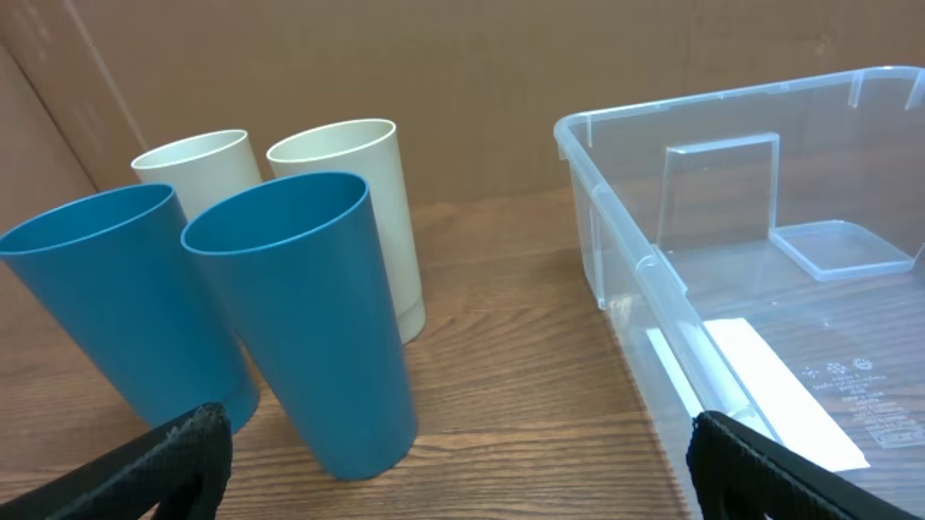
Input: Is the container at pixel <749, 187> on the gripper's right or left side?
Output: right
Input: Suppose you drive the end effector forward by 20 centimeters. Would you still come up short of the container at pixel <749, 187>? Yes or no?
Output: Yes
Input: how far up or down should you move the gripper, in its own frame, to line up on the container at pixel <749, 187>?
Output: Down 4.5 centimeters
